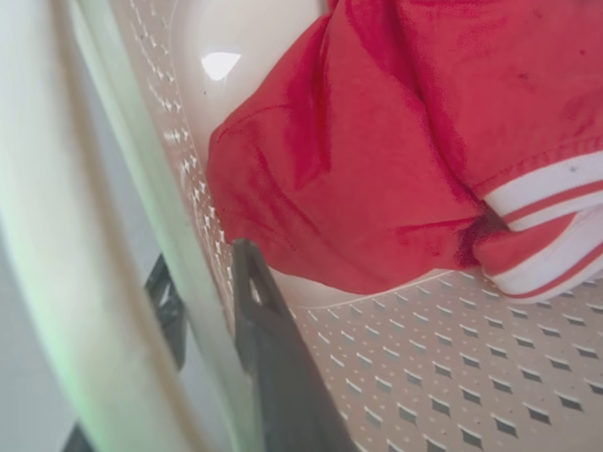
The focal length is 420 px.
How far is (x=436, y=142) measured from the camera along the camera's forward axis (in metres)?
0.204

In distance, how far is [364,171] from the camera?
0.656ft

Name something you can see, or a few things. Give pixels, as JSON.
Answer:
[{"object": "white side handle", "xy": [20, 187]}, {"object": "laundry basket", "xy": [443, 373]}]

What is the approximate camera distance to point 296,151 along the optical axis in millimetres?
212

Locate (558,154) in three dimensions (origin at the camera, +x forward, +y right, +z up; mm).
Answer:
(187, 103, 29)

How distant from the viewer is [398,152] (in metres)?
0.201

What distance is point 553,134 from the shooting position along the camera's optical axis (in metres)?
0.188

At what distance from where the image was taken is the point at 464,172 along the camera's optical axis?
0.196m

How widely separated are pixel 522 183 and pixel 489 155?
0.057 feet

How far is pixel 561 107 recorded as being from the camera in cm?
18.8

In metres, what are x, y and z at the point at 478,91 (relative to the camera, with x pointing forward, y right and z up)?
(0.191, 0.074, 0.057)

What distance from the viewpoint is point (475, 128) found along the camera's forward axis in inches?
7.58
